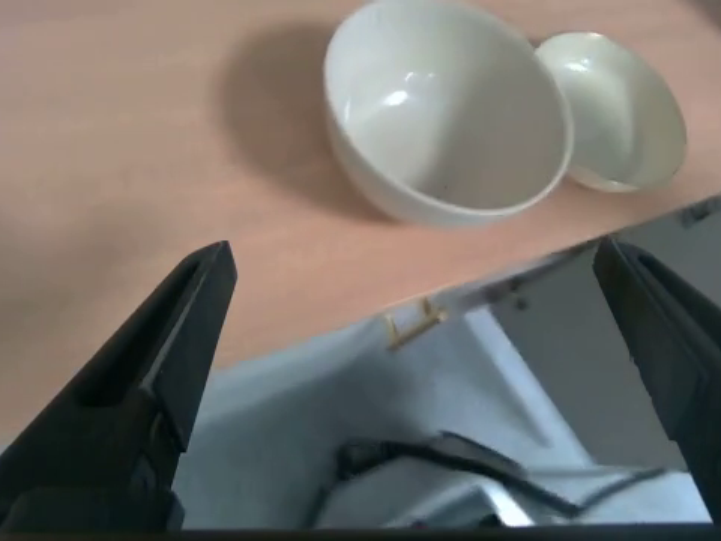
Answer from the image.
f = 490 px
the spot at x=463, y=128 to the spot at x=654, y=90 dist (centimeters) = 19.2
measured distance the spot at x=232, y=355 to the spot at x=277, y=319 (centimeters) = 3.0
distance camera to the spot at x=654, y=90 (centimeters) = 39.9
